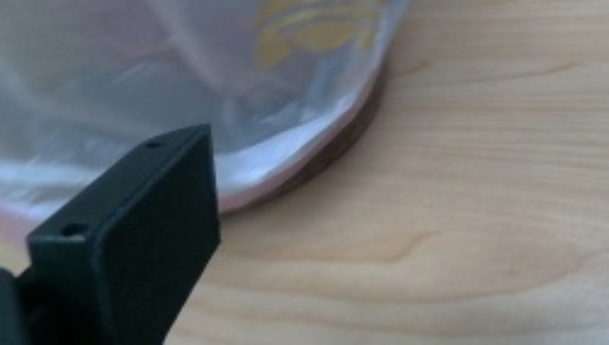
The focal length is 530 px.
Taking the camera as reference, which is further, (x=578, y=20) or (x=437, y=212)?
(x=578, y=20)

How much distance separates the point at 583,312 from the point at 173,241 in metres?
0.121

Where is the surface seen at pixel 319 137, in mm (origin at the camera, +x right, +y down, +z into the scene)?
(5, -11, 166)

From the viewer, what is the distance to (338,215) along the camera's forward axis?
19.4 cm

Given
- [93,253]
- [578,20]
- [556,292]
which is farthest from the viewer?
[578,20]

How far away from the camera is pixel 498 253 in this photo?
16.6cm

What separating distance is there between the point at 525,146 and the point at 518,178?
1.6cm

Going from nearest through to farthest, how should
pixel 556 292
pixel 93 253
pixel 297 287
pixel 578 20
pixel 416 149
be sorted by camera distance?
pixel 93 253, pixel 556 292, pixel 297 287, pixel 416 149, pixel 578 20

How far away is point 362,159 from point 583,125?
87 millimetres

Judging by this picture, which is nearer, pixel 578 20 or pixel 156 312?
pixel 156 312

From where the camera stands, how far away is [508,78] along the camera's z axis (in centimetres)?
22.0

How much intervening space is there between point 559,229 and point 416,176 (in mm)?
55

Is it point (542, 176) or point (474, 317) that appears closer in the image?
point (474, 317)

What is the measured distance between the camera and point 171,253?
84 millimetres

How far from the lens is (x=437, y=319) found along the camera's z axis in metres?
0.157

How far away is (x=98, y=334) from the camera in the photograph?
71 millimetres

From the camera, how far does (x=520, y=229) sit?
16.9 cm

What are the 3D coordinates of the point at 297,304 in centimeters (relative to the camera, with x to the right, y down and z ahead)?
(-0.2, 4.2, 17.3)

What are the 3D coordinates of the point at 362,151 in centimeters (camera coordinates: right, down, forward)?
(2.4, -0.8, 21.2)

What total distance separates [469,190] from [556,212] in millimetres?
31

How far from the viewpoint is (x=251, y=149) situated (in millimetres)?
166

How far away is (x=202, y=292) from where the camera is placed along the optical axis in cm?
18.6

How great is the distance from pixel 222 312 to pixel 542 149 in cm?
12.7
